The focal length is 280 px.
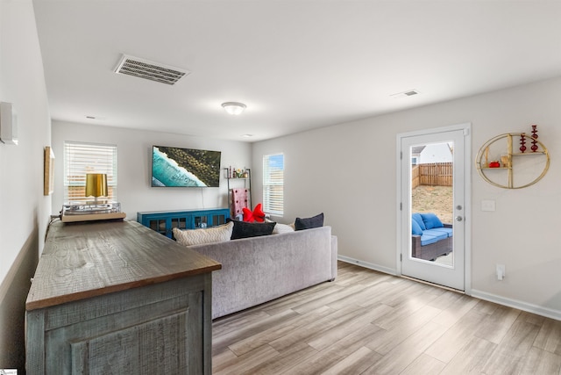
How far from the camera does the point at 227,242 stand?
2.78 m

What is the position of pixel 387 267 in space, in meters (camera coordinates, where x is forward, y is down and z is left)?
(4.23, 1.21, -1.61)

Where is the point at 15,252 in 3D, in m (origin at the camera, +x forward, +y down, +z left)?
(1.12, 0.26, 1.06)

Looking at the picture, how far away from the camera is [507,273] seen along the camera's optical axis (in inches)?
123

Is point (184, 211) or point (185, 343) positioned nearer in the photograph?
point (185, 343)

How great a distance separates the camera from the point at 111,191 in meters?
5.16

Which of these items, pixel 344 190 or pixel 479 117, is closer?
pixel 479 117

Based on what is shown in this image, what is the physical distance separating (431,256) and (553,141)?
6.06ft

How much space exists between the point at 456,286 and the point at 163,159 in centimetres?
532

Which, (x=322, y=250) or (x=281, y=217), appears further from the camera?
(x=281, y=217)

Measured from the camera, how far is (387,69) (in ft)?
8.62

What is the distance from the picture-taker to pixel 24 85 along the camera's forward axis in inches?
55.8

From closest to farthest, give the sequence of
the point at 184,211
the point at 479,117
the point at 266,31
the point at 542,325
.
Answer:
the point at 266,31
the point at 542,325
the point at 479,117
the point at 184,211

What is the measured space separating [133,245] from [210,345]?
2.16ft

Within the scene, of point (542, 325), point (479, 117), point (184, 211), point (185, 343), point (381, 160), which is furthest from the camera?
point (184, 211)

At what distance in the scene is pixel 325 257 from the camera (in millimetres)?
3707

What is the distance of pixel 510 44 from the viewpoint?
85.7 inches

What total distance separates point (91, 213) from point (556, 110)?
4555mm

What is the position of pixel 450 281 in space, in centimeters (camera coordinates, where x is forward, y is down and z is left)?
(357, 120, -217)

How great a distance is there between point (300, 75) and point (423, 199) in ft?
8.02

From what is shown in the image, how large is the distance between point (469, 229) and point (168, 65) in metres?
3.79

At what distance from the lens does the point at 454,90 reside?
10.4 ft

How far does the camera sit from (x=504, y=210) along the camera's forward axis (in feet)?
10.3
